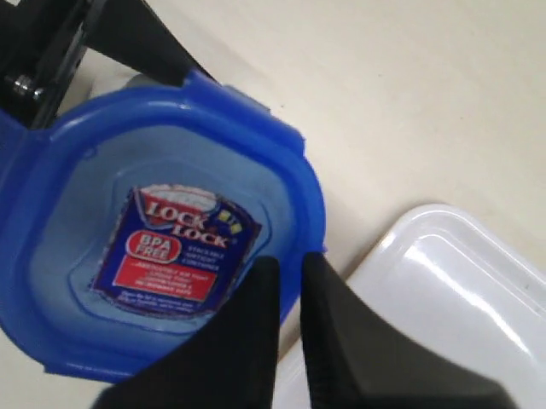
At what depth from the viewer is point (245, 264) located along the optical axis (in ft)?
0.405

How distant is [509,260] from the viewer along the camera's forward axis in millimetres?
252

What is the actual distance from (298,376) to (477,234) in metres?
0.139

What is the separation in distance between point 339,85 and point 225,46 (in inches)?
2.94

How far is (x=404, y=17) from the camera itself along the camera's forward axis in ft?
0.841

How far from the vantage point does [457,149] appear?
25.8cm

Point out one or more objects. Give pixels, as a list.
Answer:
- lid (103, 196)

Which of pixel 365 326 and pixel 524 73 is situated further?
pixel 524 73

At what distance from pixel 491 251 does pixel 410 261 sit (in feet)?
0.154

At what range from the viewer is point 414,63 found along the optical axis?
0.257 metres

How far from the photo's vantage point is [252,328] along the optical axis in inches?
3.00

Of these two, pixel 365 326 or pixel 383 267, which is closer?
pixel 365 326

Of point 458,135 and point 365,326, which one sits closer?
point 365,326

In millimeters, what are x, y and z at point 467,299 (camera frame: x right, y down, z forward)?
(120, 69, 260)

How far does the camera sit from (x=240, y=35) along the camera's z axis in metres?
0.260

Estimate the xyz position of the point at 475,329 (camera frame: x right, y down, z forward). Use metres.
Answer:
(0.125, 0.087, 0.261)

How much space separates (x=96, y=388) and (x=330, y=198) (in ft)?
0.631

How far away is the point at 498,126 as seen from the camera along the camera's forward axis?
0.842 ft
